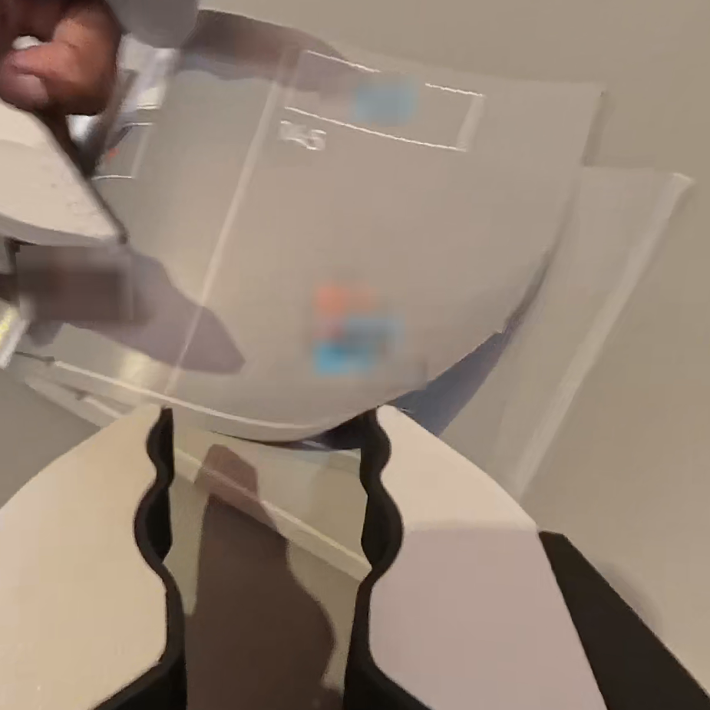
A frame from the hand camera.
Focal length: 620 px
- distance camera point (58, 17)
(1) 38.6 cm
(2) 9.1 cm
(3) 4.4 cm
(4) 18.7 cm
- 4
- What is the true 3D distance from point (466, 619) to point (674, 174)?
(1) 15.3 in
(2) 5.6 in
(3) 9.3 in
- 2
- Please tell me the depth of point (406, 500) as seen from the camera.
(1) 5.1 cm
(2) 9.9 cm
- 2
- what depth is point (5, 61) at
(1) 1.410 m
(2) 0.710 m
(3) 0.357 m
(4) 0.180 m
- 4
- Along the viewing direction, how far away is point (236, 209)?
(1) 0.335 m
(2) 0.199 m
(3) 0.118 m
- 2
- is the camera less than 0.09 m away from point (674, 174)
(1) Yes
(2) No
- 2
